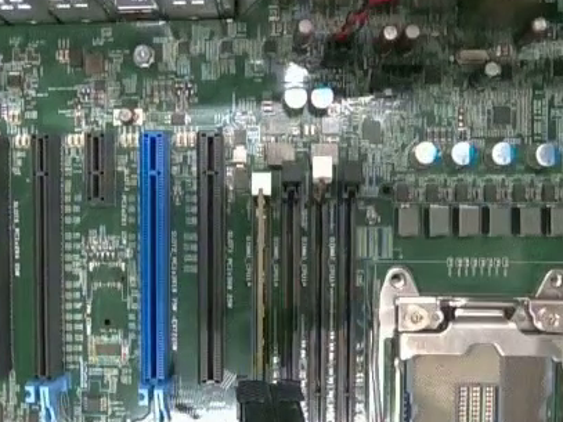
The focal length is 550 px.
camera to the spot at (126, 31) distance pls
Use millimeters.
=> 200mm
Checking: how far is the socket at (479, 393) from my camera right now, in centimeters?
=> 19.8cm
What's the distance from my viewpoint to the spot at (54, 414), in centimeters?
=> 18.4cm
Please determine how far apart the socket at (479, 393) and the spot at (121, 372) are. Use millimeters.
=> 131mm
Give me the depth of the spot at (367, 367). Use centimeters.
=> 19.8cm
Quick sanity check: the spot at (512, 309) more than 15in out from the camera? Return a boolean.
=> False
